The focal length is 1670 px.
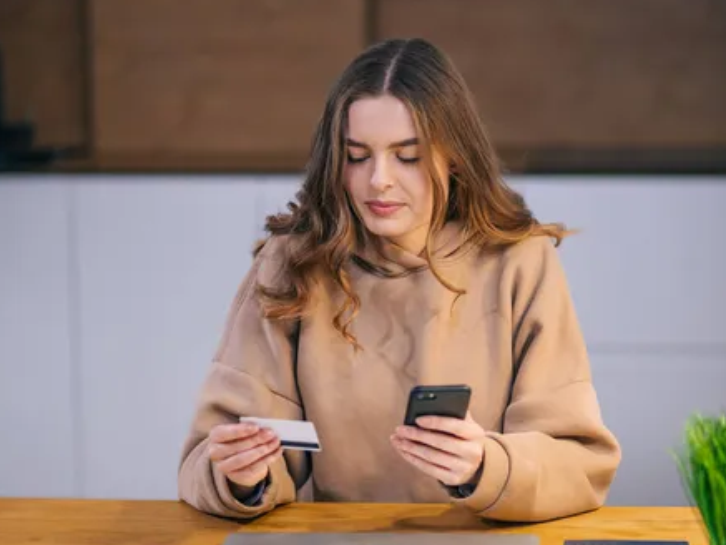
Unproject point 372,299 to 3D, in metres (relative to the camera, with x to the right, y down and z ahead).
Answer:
(0.01, 0.04, 2.47)

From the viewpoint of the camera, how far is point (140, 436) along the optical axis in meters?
4.20

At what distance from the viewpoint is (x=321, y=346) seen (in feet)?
7.99

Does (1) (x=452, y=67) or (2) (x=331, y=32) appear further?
(2) (x=331, y=32)

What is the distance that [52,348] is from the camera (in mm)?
4181

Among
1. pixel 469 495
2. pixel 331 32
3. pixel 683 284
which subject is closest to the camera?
pixel 469 495

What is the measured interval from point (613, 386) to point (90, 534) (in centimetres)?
210

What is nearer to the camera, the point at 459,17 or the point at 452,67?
the point at 452,67

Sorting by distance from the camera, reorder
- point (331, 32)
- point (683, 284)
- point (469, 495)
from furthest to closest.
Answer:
point (331, 32), point (683, 284), point (469, 495)

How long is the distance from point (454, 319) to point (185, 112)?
8.40 feet

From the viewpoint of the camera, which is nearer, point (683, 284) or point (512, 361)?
point (512, 361)

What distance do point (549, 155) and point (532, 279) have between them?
7.58ft

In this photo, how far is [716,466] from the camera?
1.80 meters

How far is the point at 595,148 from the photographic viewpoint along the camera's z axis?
482 centimetres

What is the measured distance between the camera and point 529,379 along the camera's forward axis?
2382 mm

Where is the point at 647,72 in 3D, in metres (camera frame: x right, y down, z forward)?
(0.81, -0.57, 4.79)

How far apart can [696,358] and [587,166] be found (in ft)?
1.78

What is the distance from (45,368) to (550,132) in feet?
5.29

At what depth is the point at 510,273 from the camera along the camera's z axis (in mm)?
2443

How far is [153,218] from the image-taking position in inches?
163

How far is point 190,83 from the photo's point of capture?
4861 mm

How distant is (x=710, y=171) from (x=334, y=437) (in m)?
1.86

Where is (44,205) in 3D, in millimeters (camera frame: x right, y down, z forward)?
(-793, -167, 4144)
